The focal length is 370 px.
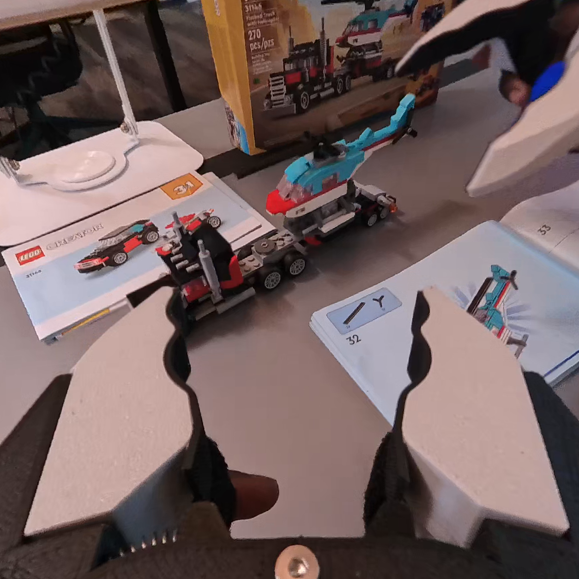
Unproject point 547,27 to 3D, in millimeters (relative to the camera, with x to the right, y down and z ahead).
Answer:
(147, -147, 218)

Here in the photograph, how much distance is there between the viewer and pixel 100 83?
2654mm

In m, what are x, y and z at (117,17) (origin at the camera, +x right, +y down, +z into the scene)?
(-1.654, -2.598, 3.844)

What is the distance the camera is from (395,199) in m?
0.343

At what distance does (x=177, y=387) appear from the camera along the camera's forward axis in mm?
82

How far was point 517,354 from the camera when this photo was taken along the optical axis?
0.236 m

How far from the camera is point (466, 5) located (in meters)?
0.226

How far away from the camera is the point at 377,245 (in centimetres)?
32.4

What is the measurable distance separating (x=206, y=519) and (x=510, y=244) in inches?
12.62

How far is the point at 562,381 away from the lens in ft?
0.741

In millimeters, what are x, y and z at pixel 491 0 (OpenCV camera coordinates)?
(113, -160, 216)

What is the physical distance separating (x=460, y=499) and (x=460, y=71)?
66.3 cm

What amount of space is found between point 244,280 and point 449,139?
0.316 m

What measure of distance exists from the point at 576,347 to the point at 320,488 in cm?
18.9

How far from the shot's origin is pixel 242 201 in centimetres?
38.3

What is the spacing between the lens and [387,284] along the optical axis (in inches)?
11.44
